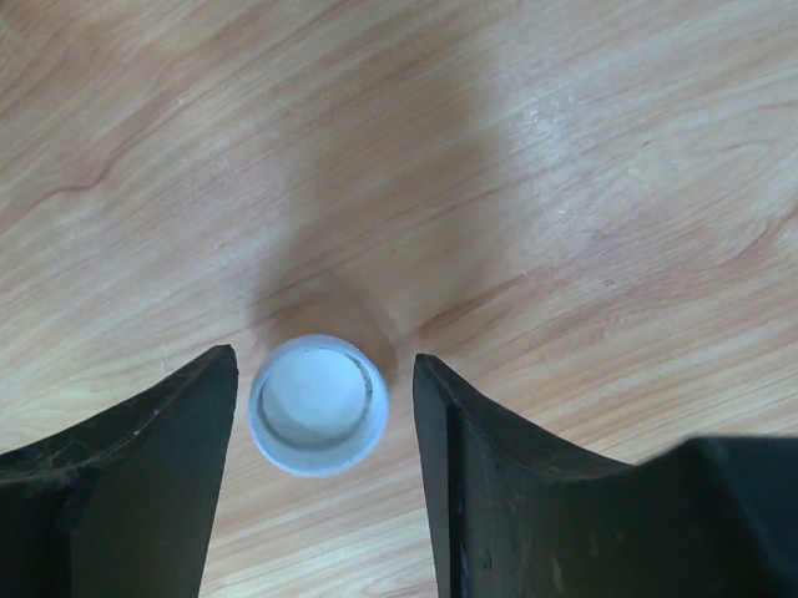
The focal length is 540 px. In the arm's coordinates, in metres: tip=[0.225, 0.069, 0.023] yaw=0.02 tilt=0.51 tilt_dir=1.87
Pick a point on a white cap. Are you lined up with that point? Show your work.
White cap: pixel (319, 405)
Going straight down, the gripper lands at: (322, 360)
Gap right in the picture ≈ 0.001 m
Gap up in the picture ≈ -0.011 m
Picture right, in the arm's axes = (cos(yaw), sin(yaw)) = (cos(0.02), sin(0.02)) = (1.000, 0.020)
Picture up, in the arm's axes = (-sin(yaw), cos(yaw)) = (-0.020, 1.000)
Move = gap right × picture right + gap up × picture up = 0.001 × (1.000, 0.020) + (-0.011) × (-0.020, 1.000) = (0.001, -0.011) m
Target = tip + move = (0.225, 0.069) + (0.001, -0.011) = (0.226, 0.058) m
Length of the move = √(0.001² + (-0.011)²) = 0.011 m
Lined up (within 0.02 m)? 0.011 < 0.02, so yes
